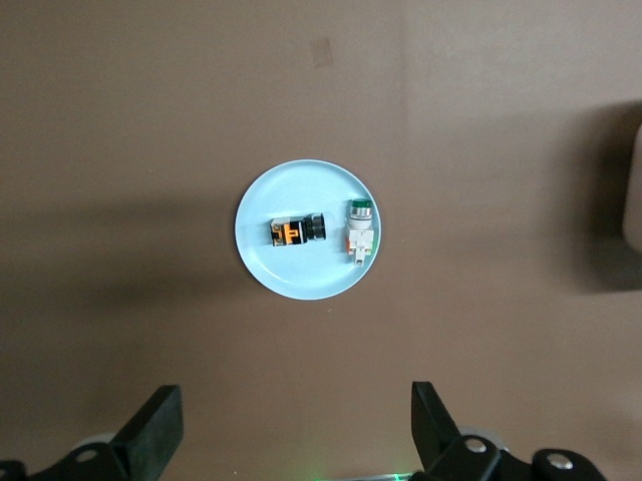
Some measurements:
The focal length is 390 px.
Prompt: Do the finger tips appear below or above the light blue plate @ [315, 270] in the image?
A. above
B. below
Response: B

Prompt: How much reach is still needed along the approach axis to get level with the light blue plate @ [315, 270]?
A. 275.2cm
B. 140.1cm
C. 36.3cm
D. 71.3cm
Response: C

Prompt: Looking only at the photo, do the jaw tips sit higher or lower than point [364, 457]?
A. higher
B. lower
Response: A

